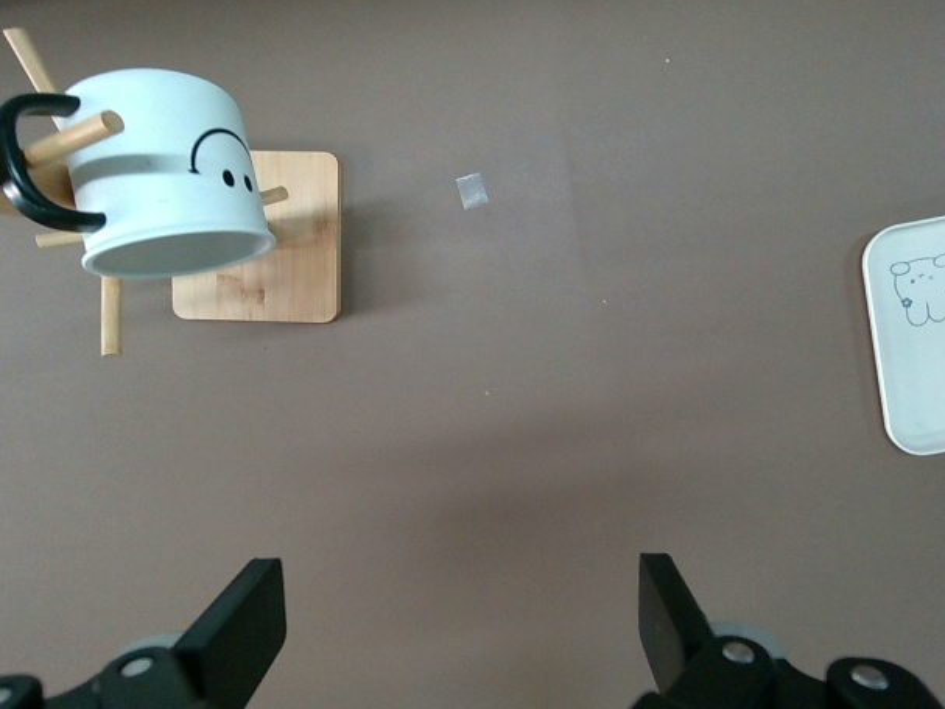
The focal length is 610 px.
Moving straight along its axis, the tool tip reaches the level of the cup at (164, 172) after 14 centimetres.
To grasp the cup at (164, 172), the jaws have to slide left.
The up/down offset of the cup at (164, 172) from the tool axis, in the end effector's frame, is 13 centimetres up.
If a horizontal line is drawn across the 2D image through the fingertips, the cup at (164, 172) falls above it.
